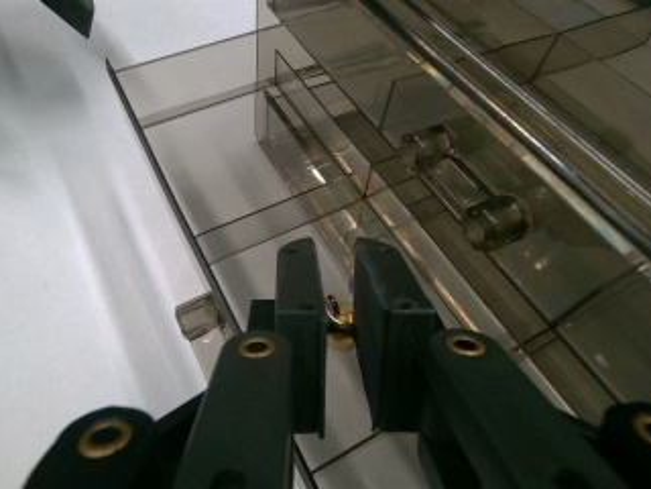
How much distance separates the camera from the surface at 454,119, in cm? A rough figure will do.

11cm

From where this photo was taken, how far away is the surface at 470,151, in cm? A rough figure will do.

11cm

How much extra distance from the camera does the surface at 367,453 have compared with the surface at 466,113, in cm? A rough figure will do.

5cm

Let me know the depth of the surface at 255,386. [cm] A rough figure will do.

6cm

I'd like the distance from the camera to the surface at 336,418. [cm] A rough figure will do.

16cm

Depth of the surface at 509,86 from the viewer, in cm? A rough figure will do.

10cm

